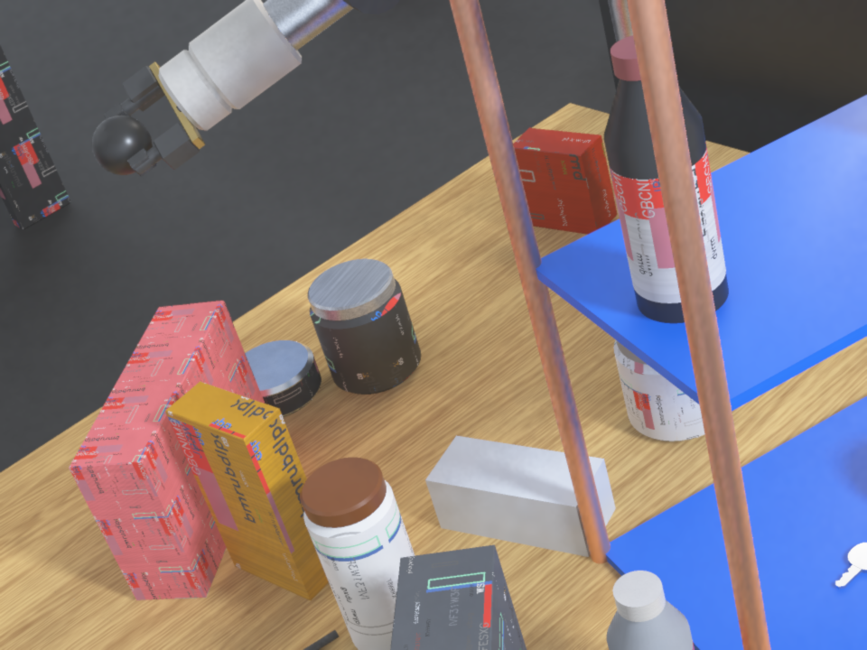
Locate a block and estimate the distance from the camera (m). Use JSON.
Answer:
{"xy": [513, 494], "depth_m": 1.085}

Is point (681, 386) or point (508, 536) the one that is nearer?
point (681, 386)

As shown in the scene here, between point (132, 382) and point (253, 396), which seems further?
point (253, 396)

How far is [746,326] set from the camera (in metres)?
0.825

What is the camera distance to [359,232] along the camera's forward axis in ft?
9.348

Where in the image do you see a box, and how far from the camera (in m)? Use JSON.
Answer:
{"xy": [565, 180], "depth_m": 1.428}

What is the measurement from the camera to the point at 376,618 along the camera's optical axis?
1021 millimetres

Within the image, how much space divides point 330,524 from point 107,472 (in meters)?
0.210

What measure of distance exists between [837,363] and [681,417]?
0.156 m

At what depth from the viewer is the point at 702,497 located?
109.5 cm

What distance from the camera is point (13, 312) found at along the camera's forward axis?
2930 mm

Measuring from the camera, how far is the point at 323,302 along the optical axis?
4.201ft

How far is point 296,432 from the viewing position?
130.4 centimetres

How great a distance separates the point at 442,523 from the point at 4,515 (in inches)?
17.01

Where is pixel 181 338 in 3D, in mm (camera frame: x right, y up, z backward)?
(-211, -11, -1201)

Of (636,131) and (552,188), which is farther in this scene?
(552,188)

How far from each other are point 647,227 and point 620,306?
0.077 m

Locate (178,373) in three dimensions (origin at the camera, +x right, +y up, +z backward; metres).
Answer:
(-0.207, -0.039, -1.158)

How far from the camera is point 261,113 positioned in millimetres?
3434
